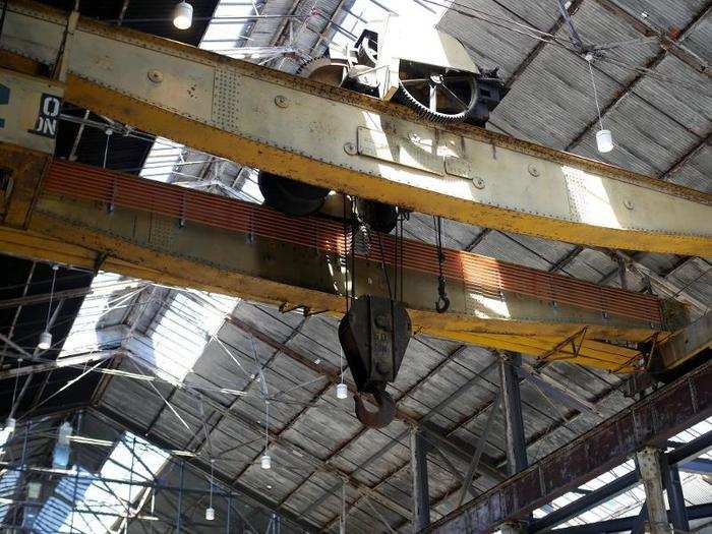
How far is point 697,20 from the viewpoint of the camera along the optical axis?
492 inches

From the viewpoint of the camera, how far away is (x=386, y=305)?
8797 mm

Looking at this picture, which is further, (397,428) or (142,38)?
(397,428)

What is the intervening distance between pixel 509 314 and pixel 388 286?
1.70 metres

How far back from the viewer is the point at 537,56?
14.1 metres

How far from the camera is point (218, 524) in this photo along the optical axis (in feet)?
96.5

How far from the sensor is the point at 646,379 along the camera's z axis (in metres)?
12.6

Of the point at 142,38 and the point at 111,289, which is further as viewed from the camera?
the point at 111,289

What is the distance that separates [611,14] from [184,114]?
790 cm

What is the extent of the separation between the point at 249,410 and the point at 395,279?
17.2 metres

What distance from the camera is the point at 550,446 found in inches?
831

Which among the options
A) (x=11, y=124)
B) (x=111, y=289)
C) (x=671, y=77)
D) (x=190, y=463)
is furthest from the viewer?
(x=190, y=463)

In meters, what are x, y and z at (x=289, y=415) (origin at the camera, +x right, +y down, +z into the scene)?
(-1.85, 4.12, 25.08)

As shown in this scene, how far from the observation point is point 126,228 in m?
8.71

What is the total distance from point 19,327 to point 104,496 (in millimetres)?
8856

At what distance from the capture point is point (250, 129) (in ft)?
25.6

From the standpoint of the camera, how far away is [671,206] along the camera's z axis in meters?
9.87

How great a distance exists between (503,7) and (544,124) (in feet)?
6.81

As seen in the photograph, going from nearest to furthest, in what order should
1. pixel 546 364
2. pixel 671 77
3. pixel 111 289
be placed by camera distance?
pixel 671 77 < pixel 546 364 < pixel 111 289

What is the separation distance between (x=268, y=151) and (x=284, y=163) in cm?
21

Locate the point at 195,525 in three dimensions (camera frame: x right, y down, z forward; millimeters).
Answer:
(-5193, 8375, 29281)

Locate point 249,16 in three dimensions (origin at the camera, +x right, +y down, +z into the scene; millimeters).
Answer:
(-1817, -4276, 15438)

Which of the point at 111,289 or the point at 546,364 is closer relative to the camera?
the point at 546,364
